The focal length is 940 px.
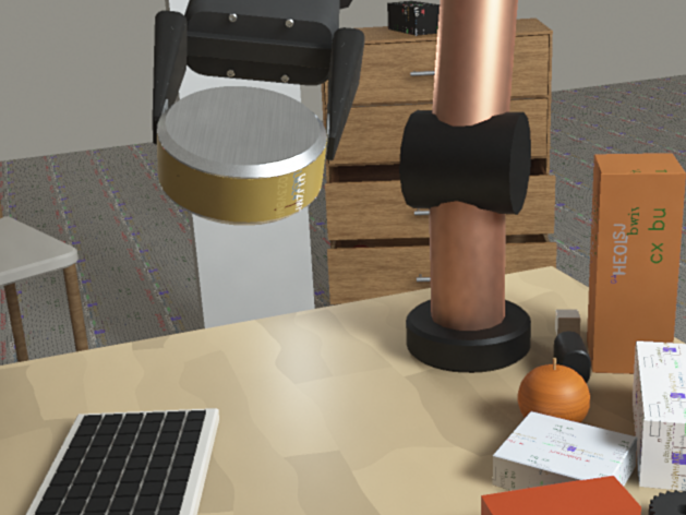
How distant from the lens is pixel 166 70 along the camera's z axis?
1.671ft

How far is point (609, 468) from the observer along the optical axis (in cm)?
70.4

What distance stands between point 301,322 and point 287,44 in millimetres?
530

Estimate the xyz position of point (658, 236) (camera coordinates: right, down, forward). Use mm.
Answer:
(282, -19, 852)

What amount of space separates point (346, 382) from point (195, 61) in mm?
424

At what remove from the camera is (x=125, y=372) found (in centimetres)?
95.6

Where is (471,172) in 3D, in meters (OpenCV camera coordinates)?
(0.117, -0.077, 0.860)

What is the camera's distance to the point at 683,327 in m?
2.556

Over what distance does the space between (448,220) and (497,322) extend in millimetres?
120

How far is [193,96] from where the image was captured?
0.482 metres

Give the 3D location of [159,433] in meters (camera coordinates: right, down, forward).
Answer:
(-0.159, 0.153, 0.808)

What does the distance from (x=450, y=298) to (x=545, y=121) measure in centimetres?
159.3

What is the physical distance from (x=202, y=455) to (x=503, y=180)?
1.178ft

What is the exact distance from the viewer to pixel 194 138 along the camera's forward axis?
451 millimetres

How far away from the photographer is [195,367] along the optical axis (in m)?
0.960

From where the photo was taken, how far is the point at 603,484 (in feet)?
2.160

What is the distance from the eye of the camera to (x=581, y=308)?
1.055 meters

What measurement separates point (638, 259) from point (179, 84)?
1.616 ft
